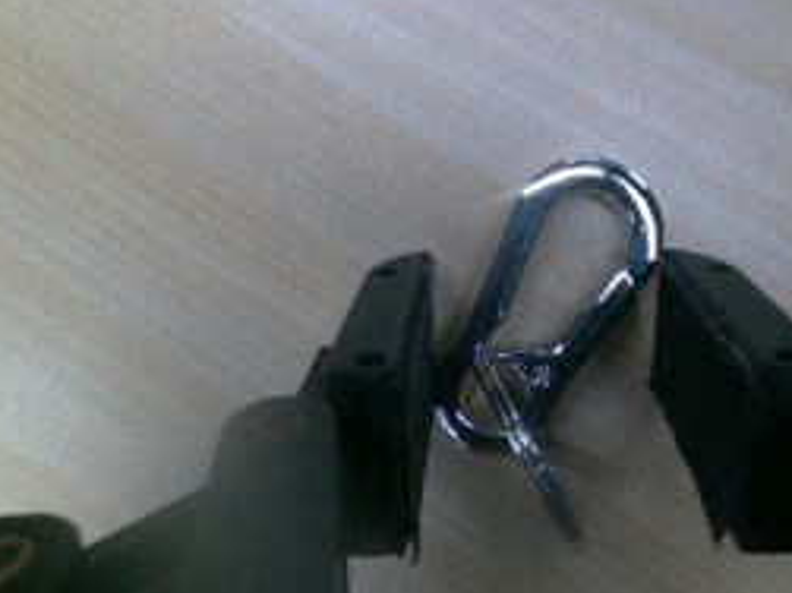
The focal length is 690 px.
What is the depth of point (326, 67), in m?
0.109
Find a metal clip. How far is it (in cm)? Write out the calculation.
Location: (544, 367)
Opposite edges: (507, 449), (592, 159)
Apparent size = √((592 - 507)² + (449 - 159)²) = 302 px
Real size ≈ 4.9 cm
Distance = focal length · real size / apparent size = 690 · 4.9 / 302 = 11.2 cm
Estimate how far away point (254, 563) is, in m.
0.052
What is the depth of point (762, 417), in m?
0.068
